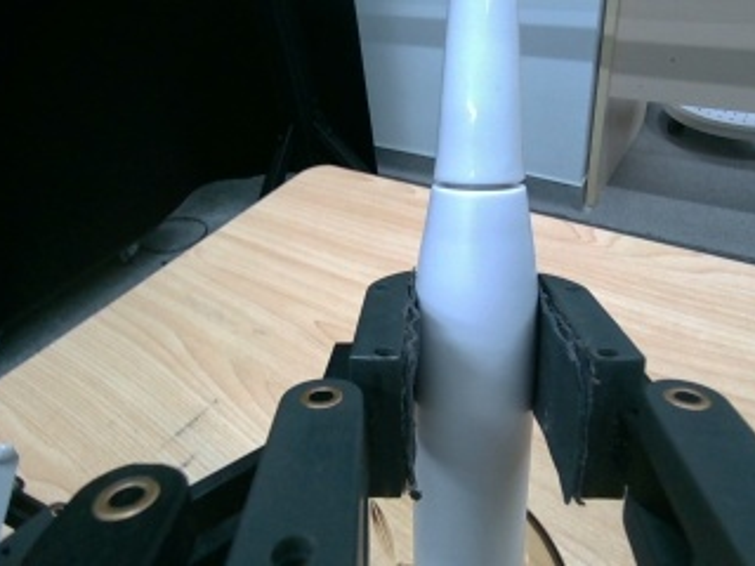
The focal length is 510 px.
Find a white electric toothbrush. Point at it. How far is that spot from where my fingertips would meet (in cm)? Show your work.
Where the fingertips would meet: pixel (469, 312), depth: about 11.2 cm
White electric toothbrush: pixel (473, 307), depth: about 8.6 cm
Forward = object depth - fingertip depth = 8.6 - 11.2 = -2.6 cm
Right of the fingertips: about -0.1 cm
Down from the fingertips: about -0.2 cm
Distance = sqrt(forward^2 + right^2 + down^2) = sqrt((-2.6)^2 + (-0.1)^2 + (-0.2)^2) = 2.6 cm
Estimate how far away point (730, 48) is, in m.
1.073
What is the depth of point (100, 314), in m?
0.380
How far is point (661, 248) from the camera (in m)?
0.376
